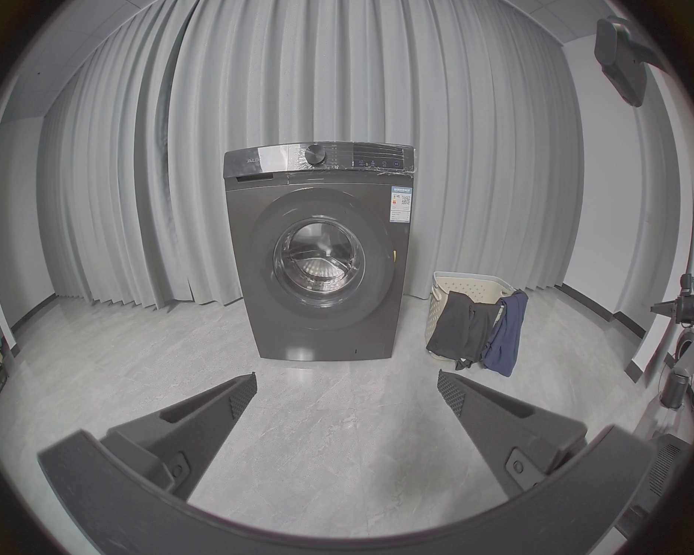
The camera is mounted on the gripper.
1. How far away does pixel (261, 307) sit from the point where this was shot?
67.4 cm
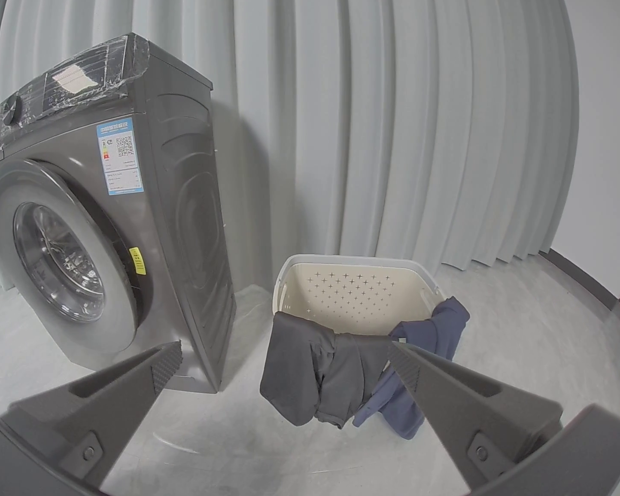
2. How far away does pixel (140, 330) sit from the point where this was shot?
39.1 cm
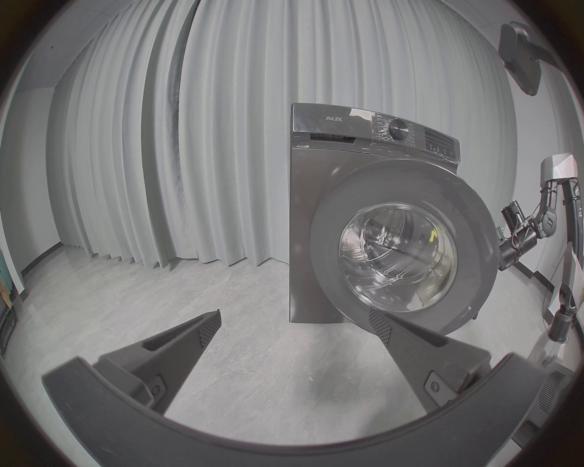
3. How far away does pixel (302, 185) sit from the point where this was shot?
42.0 cm
